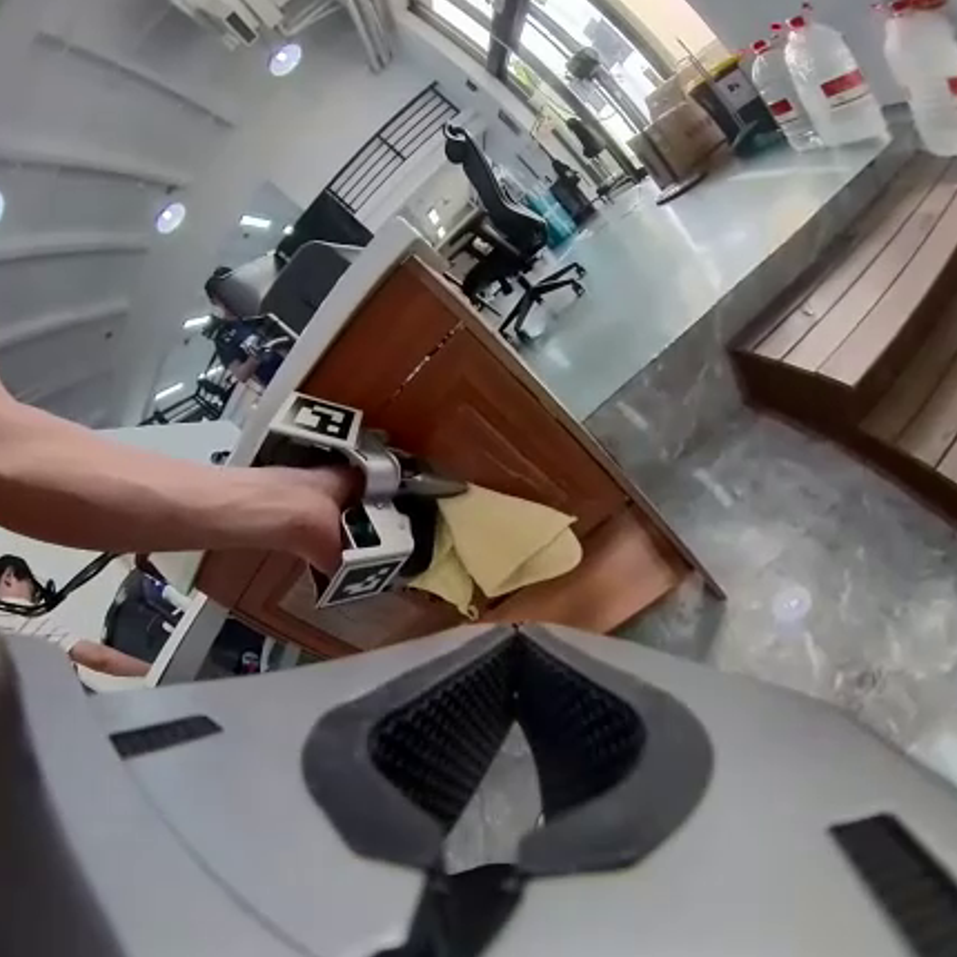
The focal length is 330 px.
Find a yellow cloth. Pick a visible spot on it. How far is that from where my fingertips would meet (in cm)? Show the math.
Where the fingertips would meet: pixel (496, 616), depth ≈ 10.7 cm
Yellow cloth: pixel (501, 544), depth ≈ 33.6 cm
Forward = object depth - fingertip depth = 33.6 - 10.7 = 22.9 cm
Right of the fingertips ≈ -0.9 cm
Down from the fingertips ≈ 3.4 cm
Distance = √(forward² + right² + down²) = √(22.9² + (-0.9)² + 3.4²) = 23.2 cm
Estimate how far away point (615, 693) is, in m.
0.07
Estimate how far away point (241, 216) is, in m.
4.08
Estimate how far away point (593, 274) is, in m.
1.72
